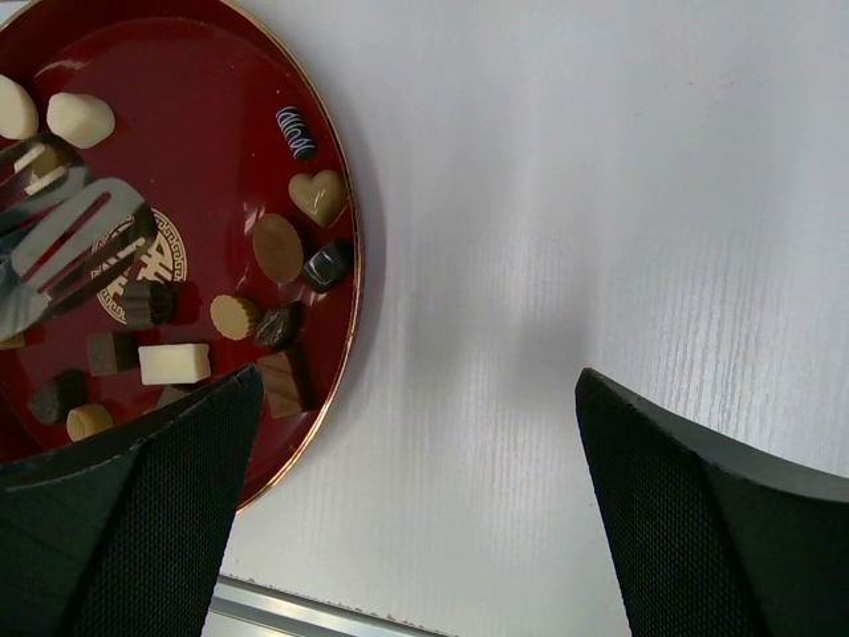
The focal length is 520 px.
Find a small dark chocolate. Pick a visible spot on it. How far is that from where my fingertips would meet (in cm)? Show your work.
Where the fingertips would meet: pixel (416, 380), depth ≈ 14.9 cm
Small dark chocolate: pixel (328, 266), depth ≈ 24.1 cm
Ahead = object depth - fingertip depth = 24.1 - 14.9 = 9.2 cm
Right of the fingertips ≈ -4.3 cm
Down from the fingertips ≈ -4.2 cm
Distance = √(ahead² + right² + down²) = √(9.2² + (-4.3)² + (-4.2)²) = 11.0 cm
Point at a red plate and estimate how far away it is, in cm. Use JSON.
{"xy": [195, 80], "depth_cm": 28.3}
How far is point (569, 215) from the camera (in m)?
0.235
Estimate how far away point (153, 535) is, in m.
0.091
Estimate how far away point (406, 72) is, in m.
0.253
